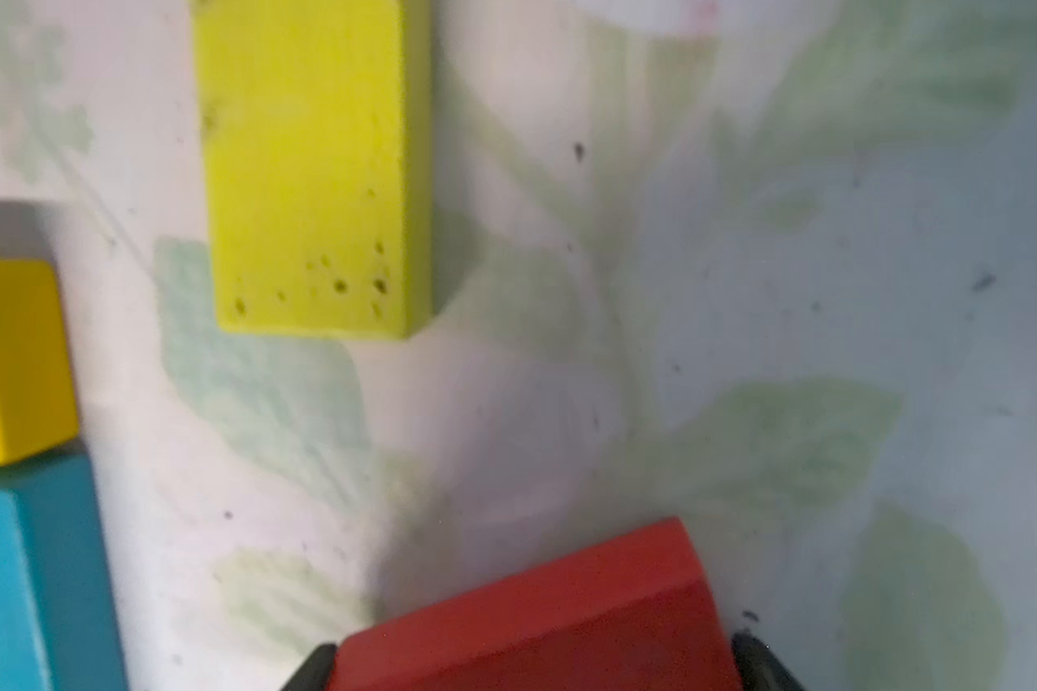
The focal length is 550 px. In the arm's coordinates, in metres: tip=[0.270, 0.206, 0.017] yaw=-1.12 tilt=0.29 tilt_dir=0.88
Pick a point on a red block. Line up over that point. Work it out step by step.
Red block: at (538, 688)
Where the gripper would land: (520, 655)
Gap right in the image ≈ 0.005 m
Gap up in the image ≈ 0.005 m (as if seen from straight overhead; perspective puts the point's pixel below the landing spot)
Image right, in the arm's axes = (cos(yaw), sin(yaw)) = (cos(-1.12), sin(-1.12)) = (0.436, -0.900)
Image up, in the arm's axes = (-sin(yaw), cos(yaw)) = (0.900, 0.436)
Move = gap right × image right + gap up × image up = 0.005 × (0.436, -0.900) + 0.005 × (0.900, 0.436) = (0.007, -0.002) m
New position = tip + move = (0.270, 0.206) + (0.007, -0.002) = (0.277, 0.204) m
Distance to move = √(0.007² + (-0.002)²) = 0.007 m
Lined up already (within 0.02 m)? 0.007 < 0.02, so yes
